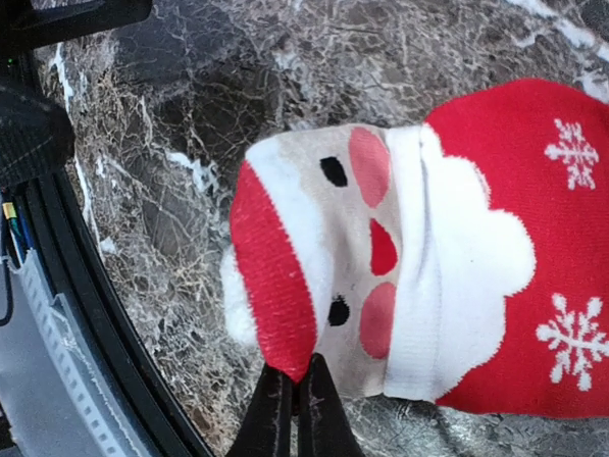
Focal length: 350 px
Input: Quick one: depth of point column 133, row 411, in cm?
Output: 16.9 cm
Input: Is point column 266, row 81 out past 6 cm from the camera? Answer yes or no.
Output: Yes
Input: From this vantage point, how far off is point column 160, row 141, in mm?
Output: 138 mm
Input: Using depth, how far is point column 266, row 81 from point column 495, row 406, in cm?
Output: 12.2 cm
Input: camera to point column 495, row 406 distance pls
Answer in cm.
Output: 7.3 cm
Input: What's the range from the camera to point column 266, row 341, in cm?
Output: 7.2 cm
